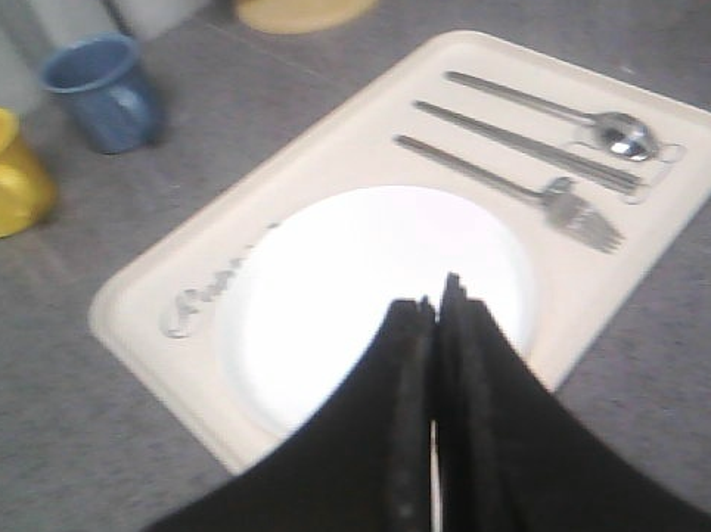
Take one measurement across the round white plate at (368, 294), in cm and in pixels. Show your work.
True span ≈ 18.1 cm
Edge pixels: (215, 352), (513, 238)
Span in the image = √((513 - 215)² + (352 - 238)²) = 319 px
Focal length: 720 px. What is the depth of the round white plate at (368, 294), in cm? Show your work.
Distance from the camera = focal length · true span / span in the image = 720 · 18.1 / 319 = 40.9 cm
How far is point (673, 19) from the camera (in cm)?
61.1
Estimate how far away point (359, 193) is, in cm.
47.6
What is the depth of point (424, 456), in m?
0.071
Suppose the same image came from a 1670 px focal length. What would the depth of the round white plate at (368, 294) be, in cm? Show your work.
Distance from the camera = focal length · true span / span in the image = 1670 · 18.1 / 319 = 94.8 cm
